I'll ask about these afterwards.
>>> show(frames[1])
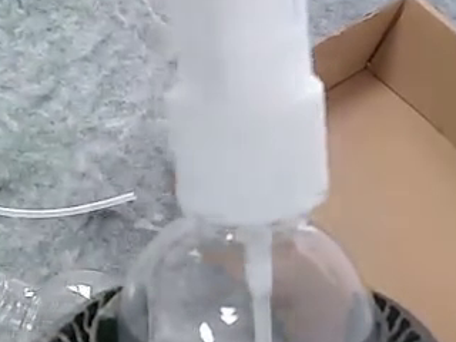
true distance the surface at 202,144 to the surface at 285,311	33 millimetres
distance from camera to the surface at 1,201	314 millimetres
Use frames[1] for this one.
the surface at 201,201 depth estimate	105 millimetres
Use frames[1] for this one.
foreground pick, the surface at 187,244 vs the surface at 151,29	The surface at 187,244
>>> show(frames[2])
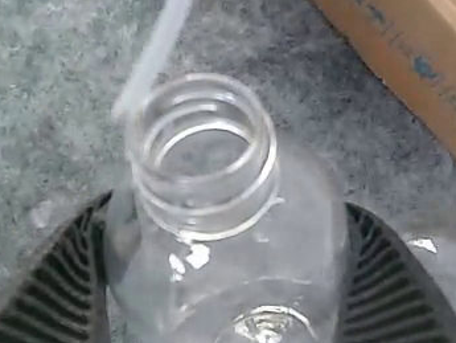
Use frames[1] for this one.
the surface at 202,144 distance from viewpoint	101 millimetres
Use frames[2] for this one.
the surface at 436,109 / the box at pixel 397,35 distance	29 millimetres
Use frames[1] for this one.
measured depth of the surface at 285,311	111 millimetres
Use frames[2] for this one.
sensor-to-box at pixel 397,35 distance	184 millimetres
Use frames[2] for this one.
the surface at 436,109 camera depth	195 millimetres
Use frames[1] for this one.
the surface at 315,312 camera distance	111 millimetres
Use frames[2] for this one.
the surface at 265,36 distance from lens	214 millimetres
